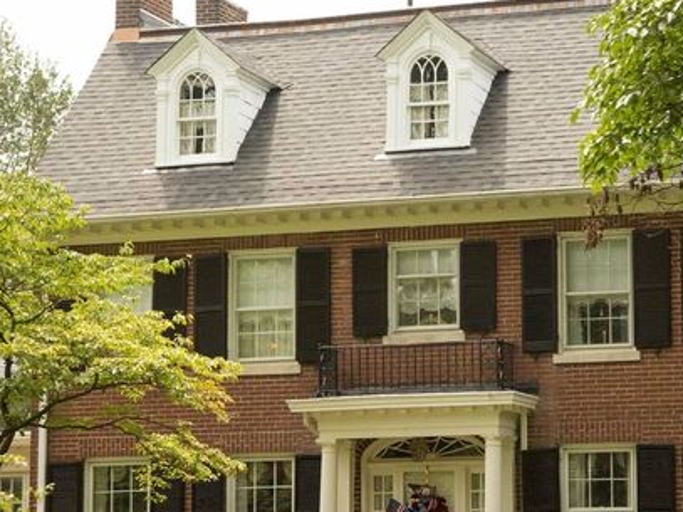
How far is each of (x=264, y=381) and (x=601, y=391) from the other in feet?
15.6

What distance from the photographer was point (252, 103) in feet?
88.5

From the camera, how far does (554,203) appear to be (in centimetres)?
2360

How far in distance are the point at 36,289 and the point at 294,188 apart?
484cm

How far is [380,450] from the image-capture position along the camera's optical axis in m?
24.7

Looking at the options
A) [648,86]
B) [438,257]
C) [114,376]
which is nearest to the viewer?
[648,86]

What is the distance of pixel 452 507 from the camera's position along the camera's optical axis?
2434cm

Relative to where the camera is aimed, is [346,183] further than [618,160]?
Yes

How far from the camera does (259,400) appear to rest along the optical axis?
981 inches

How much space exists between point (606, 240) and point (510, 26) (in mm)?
4647

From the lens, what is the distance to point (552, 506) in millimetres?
23285

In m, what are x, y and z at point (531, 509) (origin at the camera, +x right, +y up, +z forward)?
(2.49, -3.34, 23.38)

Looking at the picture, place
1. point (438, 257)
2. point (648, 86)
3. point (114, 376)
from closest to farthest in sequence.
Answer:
point (648, 86) → point (114, 376) → point (438, 257)

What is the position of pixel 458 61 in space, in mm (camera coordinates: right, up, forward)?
(1657, 2745, 25197)

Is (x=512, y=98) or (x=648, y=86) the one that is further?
(x=512, y=98)

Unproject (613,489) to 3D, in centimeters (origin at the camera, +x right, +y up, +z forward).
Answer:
(358, -308, 2337)

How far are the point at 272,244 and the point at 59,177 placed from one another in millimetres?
3825

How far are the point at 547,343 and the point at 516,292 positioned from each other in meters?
0.81

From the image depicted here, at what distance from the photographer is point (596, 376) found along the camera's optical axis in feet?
77.1

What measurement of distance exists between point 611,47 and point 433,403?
815 centimetres

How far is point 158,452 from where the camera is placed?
21.8 m

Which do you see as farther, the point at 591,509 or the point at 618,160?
the point at 591,509

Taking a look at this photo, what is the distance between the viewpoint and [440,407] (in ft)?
75.5
